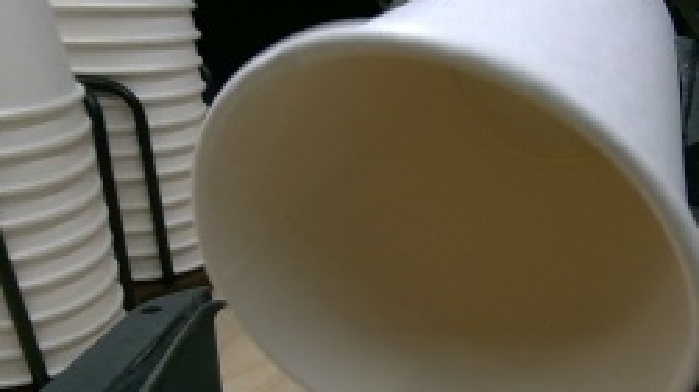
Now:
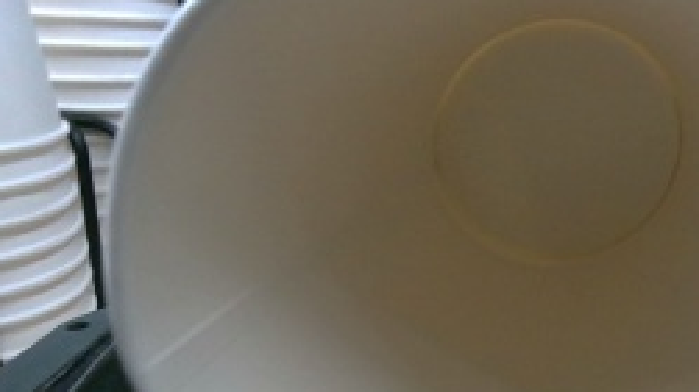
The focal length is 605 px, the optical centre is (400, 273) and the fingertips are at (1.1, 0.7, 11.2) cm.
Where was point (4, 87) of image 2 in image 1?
[20, 54]
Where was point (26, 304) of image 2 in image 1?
[53, 266]
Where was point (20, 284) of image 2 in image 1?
[46, 247]
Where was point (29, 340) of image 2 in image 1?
[57, 303]
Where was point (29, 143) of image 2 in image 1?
[46, 106]
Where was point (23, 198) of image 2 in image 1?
[44, 161]
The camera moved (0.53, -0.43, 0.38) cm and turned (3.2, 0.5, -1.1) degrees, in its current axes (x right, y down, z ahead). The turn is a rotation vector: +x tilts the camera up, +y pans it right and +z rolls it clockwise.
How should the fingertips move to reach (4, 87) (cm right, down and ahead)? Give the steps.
Match in image 1: (20, 54)
Lens distortion: small
With the camera's turn undone = (20, 54) rotated by (-3.2, -0.5, 1.1) degrees = (24, 83)
Shift in x = 24 − 4 = 20 px
Pixels from centre = 24 − 400 = -376 px
Depth = (focal length × move right − pixels from centre × move ahead) / shift = (605 × 0.53 − (-376) × 0.38) / 20 = (320.65 − (-142.88)) / 20 = 463.53 / 20 = 23.2 cm
Right of the camera ≈ -15.4 cm
Down from the camera ≈ -7.2 cm
From the fingertips = (right, down, depth) − fingertips = (-15.4, -7.2, 23.2) − (1.1, 0.7, 11.2) = (-16.5, -7.9, 12.0) cm
Between the fingers? no
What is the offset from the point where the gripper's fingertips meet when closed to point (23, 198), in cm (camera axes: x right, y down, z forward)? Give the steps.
Match in image 1: (44, 161)
Lens distortion: small
With the camera's turn undone = (44, 161) rotated by (-3.2, -0.5, 1.1) degrees = (42, 188)
Shift in x = 42 − 23 = 19 px
Pixels from centre = 42 − 400 = -358 px
Depth = (focal length × move right − pixels from centre × move ahead) / shift = (605 × 0.53 − (-358) × 0.38) / 19 = (320.65 − (-136.04)) / 19 = 456.69 / 19 = 24.0 cm
Right of the camera ≈ -15.1 cm
Down from the camera ≈ -3.0 cm
From the fingertips = (right, down, depth) − fingertips = (-15.1, -3.0, 24.0) − (1.1, 0.7, 11.2) = (-16.2, -3.7, 12.8) cm
Between the fingers? no
